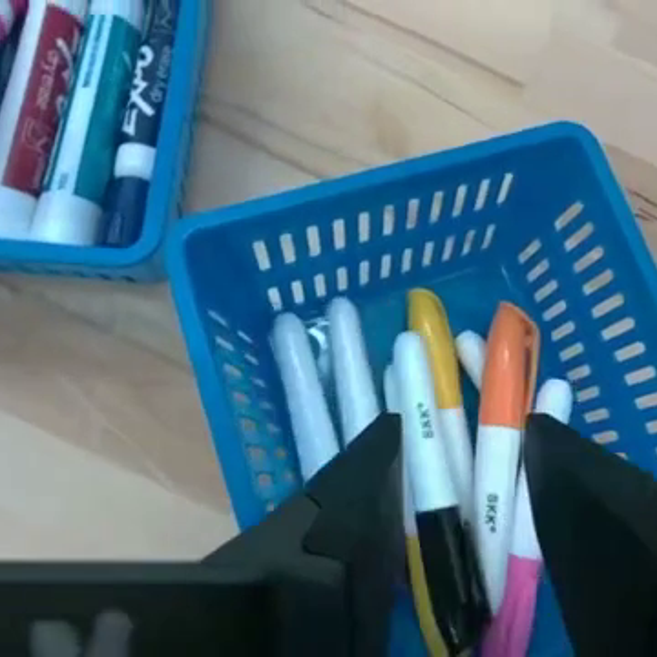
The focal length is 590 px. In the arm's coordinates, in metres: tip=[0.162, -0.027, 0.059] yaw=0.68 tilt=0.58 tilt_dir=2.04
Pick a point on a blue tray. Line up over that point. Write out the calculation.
Blue tray: pixel (491, 221)
Going straight down, the gripper lands at: (419, 442)
Error right in the picture ≈ 0.023 m
Error up in the picture ≈ 0.067 m
Picture right, in the arm's axes = (cos(yaw), sin(yaw)) = (cos(0.68), sin(0.68)) = (0.778, 0.629)
Picture up, in the arm's axes = (-sin(yaw), cos(yaw)) = (-0.629, 0.778)
Move = error right × picture right + error up × picture up = 0.023 × (0.778, 0.629) + 0.067 × (-0.629, 0.778) = (-0.024, 0.067) m
New position = tip + move = (0.162, -0.027) + (-0.024, 0.067) = (0.138, 0.040) m
Distance to move = √((-0.024)² + 0.067²) = 0.071 m
Already lined up (within 0.02 m)? 0.071 ≥ 0.02, so no
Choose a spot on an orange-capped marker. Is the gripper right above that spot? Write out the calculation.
Orange-capped marker: pixel (511, 340)
Going straight down, the gripper lands at: (419, 442)
Error right in the picture ≈ 0.028 m
Error up in the picture ≈ 0.030 m
Picture right, in the arm's axes = (cos(yaw), sin(yaw)) = (cos(0.68), sin(0.68)) = (0.778, 0.629)
Picture up, in the arm's axes = (-sin(yaw), cos(yaw)) = (-0.629, 0.778)
Move = error right × picture right + error up × picture up = 0.028 × (0.778, 0.629) + 0.030 × (-0.629, 0.778) = (0.003, 0.041) m
New position = tip + move = (0.162, -0.027) + (0.003, 0.041) = (0.165, 0.014) m
Distance to move = √(0.003² + 0.041²) = 0.041 m
Lined up (within 0.02 m)? 0.041 ≥ 0.02, so no
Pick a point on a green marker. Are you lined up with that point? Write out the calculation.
Green marker: pixel (66, 225)
Going straight down, the gripper lands at: (419, 442)
Error right in the picture ≈ -0.101 m
Error up in the picture ≈ 0.061 m
Picture right, in the arm's axes = (cos(yaw), sin(yaw)) = (cos(0.68), sin(0.68)) = (0.778, 0.629)
Picture up, in the arm's axes = (-sin(yaw), cos(yaw)) = (-0.629, 0.778)
Move = error right × picture right + error up × picture up = -0.101 × (0.778, 0.629) + 0.061 × (-0.629, 0.778) = (-0.117, -0.016) m
New position = tip + move = (0.162, -0.027) + (-0.117, -0.016) = (0.045, -0.043) m
Distance to move = √((-0.117)² + (-0.016)²) = 0.118 m
Lined up (within 0.02 m)? 0.118 ≥ 0.02, so no
